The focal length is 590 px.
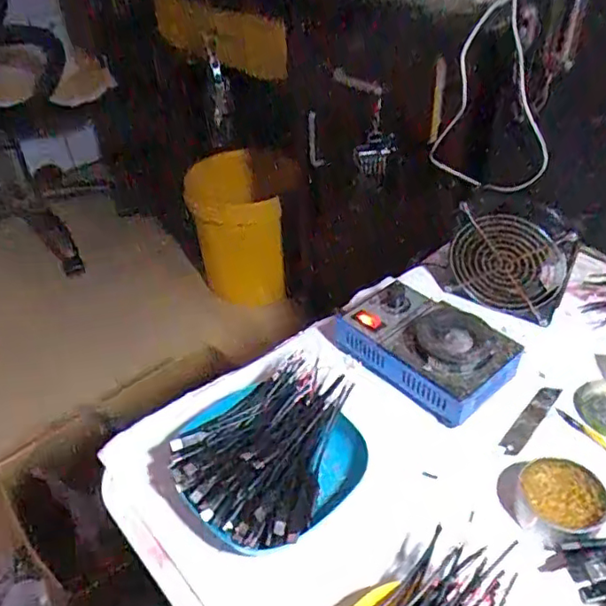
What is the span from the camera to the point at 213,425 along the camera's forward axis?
0.476 m

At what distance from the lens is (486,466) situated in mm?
490

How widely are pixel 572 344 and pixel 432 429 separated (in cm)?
19.5

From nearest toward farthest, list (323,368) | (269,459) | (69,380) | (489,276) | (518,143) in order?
(269,459), (323,368), (489,276), (518,143), (69,380)

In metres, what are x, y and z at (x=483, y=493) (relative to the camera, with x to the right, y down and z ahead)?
(0.145, 0.153, 0.474)

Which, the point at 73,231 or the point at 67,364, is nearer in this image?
the point at 73,231

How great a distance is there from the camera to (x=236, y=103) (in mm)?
399

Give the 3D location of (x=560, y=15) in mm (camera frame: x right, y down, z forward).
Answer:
(275, -307, 628)

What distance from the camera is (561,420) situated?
521mm

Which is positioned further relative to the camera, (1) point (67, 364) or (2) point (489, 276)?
(1) point (67, 364)

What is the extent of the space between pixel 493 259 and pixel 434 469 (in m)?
0.241

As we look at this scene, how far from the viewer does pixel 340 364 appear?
0.523 metres

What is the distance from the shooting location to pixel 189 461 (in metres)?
0.436

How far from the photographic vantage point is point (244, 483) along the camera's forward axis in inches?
17.42

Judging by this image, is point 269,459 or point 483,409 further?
point 483,409

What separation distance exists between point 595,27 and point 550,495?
1.576 feet

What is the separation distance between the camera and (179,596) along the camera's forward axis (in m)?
0.416

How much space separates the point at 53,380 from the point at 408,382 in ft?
2.739

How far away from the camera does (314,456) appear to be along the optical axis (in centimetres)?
47.1

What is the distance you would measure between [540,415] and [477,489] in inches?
4.02

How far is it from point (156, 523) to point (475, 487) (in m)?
0.259

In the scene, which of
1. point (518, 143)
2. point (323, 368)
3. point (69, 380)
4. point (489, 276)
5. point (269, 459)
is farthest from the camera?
point (69, 380)

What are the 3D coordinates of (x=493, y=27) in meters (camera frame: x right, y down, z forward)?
(0.207, -0.300, 0.639)
